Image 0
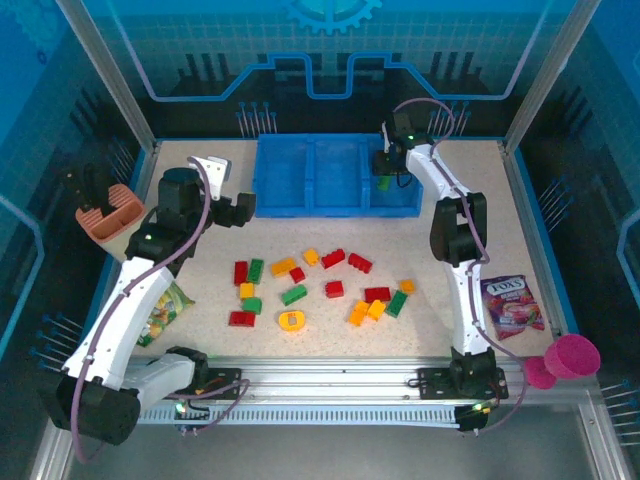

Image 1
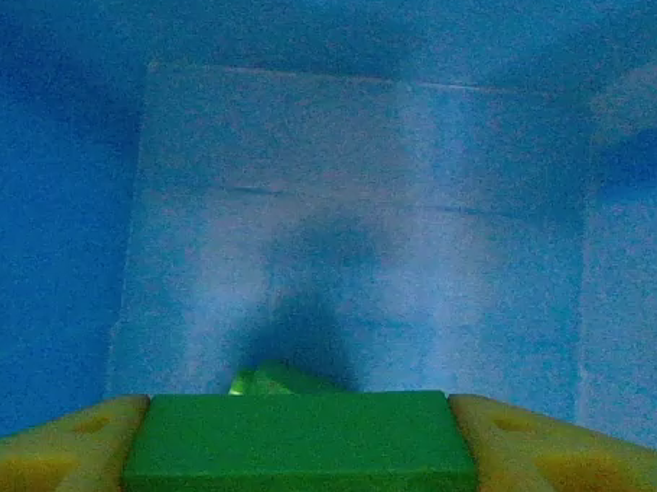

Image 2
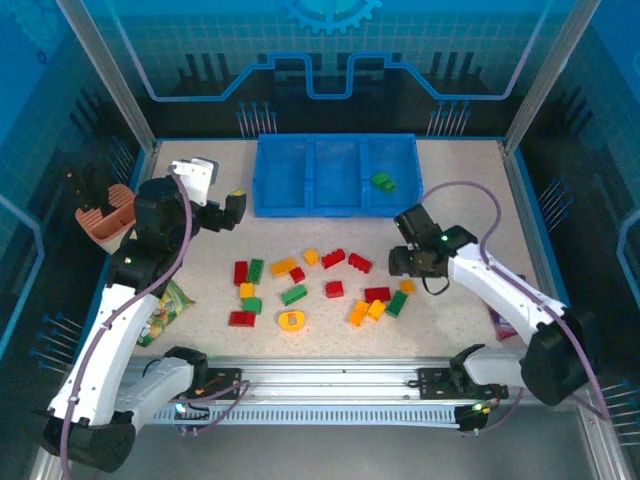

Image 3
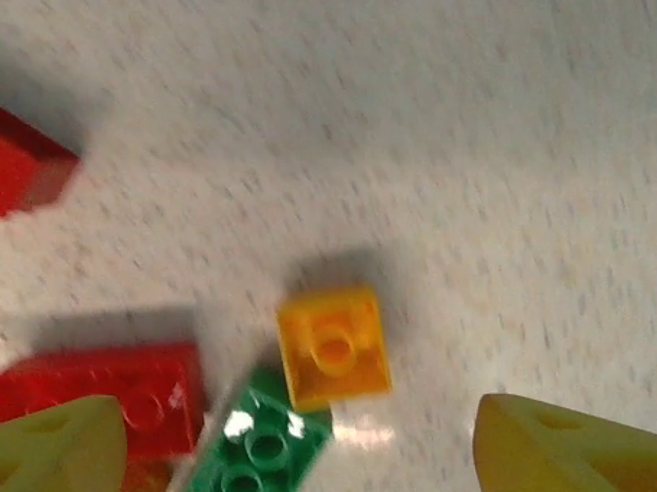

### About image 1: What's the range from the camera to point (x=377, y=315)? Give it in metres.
0.154 m.

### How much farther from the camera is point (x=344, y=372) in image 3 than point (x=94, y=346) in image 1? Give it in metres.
0.040 m.

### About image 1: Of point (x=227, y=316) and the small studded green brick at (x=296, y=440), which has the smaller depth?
The small studded green brick at (x=296, y=440).

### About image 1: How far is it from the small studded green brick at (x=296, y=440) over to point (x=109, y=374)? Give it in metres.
0.091 m.

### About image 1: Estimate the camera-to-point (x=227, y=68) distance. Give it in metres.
0.150 m.

